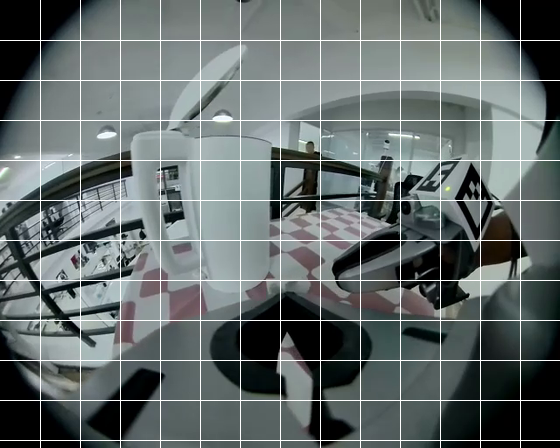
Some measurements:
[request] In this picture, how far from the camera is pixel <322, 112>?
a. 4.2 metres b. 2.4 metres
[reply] b.
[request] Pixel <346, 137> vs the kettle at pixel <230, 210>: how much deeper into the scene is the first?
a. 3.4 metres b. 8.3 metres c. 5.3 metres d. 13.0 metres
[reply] a.
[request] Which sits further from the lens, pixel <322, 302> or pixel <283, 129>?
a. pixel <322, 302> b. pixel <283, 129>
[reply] b.
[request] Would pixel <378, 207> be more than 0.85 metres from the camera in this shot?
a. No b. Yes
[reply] b.
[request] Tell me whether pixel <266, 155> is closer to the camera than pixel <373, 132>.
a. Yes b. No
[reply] a.
